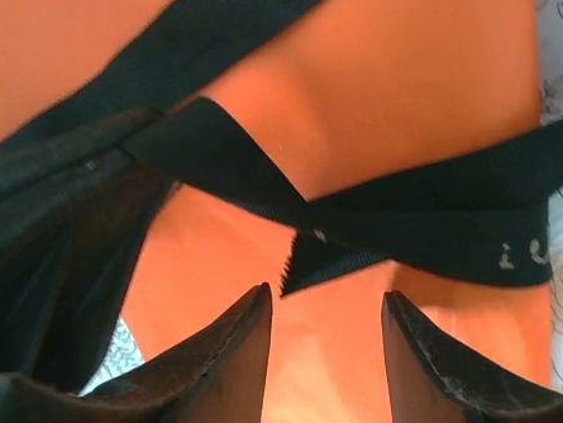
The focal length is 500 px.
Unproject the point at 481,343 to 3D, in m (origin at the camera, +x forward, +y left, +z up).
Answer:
(0.142, -0.060, -0.040)

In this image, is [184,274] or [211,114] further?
[184,274]

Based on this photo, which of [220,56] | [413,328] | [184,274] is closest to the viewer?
[413,328]

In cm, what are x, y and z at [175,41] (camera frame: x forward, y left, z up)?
(16.1, 3.3, 5.3)

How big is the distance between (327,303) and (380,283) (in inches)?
0.91

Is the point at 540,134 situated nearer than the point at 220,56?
Yes

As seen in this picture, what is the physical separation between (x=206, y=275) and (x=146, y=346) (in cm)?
5.6

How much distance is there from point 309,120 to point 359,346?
7.8cm

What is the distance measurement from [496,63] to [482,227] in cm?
3.9

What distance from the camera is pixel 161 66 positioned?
0.169 metres

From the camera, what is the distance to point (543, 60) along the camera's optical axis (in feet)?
0.433

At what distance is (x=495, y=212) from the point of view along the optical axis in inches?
4.69

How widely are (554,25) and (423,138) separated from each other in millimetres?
47

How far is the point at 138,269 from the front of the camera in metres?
0.216

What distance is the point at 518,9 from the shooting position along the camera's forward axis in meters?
0.107

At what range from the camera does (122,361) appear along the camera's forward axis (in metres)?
0.358

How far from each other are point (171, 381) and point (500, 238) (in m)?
0.086

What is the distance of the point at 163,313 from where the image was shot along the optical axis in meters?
0.215

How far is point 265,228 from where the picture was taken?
0.582ft

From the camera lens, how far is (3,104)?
20.7cm

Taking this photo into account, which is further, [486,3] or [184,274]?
[184,274]

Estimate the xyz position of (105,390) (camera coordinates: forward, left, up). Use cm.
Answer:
(7.5, 2.6, -2.7)

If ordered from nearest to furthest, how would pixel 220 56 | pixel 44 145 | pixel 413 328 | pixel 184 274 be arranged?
1. pixel 413 328
2. pixel 44 145
3. pixel 220 56
4. pixel 184 274
